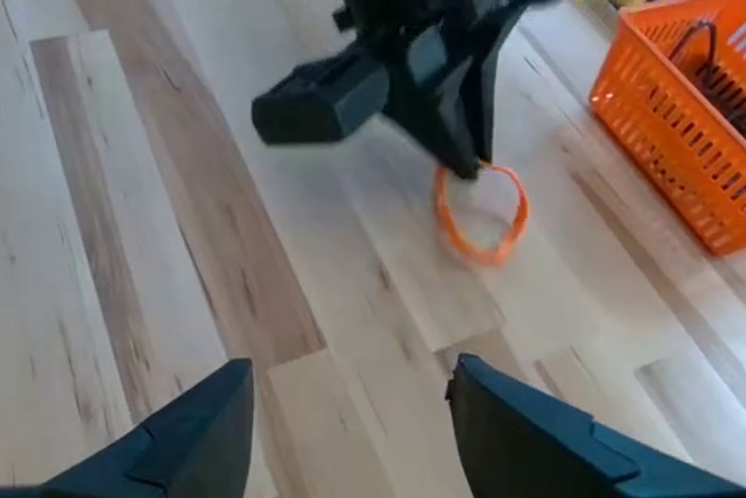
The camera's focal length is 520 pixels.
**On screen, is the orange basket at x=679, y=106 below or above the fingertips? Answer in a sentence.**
The orange basket at x=679, y=106 appears above the fingertips in the picture.

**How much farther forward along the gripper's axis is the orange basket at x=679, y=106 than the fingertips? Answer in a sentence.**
The forward offset of the orange basket at x=679, y=106 from the gripper's fingertips along the gripper's axis is 19.3 centimeters.

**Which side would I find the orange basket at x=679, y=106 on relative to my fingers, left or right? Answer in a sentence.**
The orange basket at x=679, y=106 lies to the gripper's right.

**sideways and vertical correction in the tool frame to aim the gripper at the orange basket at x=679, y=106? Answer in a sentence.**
Aligning the claw with the orange basket at x=679, y=106 in the gripper's frame takes 18.4 centimeters right and 5.0 centimeters up.

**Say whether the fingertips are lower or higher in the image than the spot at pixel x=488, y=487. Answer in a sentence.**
The fingertips are higher in the image.

